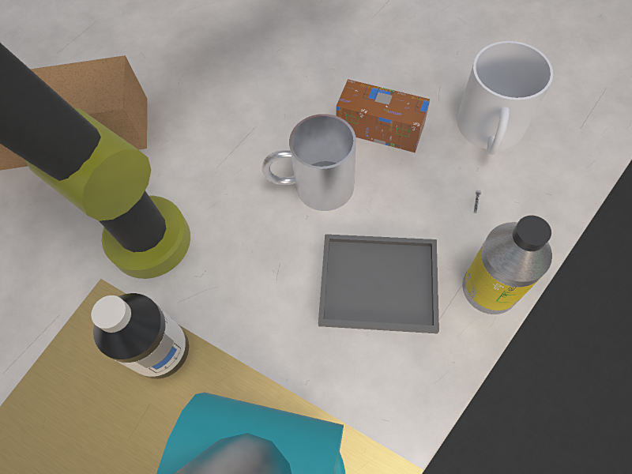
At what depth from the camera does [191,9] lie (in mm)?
808

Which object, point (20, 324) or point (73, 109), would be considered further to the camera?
point (20, 324)

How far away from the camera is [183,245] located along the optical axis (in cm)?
60.4

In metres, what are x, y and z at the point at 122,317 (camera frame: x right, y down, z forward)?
(-0.168, 0.070, 0.441)

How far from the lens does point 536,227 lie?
0.45 m

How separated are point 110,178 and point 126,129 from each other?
229 mm

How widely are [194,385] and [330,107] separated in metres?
0.41

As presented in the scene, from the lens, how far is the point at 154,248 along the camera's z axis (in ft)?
1.93

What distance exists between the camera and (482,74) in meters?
0.66

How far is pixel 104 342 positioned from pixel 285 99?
416 millimetres

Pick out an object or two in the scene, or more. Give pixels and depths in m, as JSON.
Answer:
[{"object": "mug", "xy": [319, 150], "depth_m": 0.644}, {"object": "bottle", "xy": [139, 335], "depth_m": 0.464}, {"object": "box", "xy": [383, 114], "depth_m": 0.631}]

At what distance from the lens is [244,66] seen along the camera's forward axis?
29.54 inches

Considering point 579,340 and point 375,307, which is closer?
point 375,307

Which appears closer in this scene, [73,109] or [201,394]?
[201,394]

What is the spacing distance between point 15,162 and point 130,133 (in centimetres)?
16.5

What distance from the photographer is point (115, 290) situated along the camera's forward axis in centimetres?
60.5

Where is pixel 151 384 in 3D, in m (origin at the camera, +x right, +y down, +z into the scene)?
(-0.180, 0.161, 0.555)

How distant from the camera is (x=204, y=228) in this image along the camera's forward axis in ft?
2.09
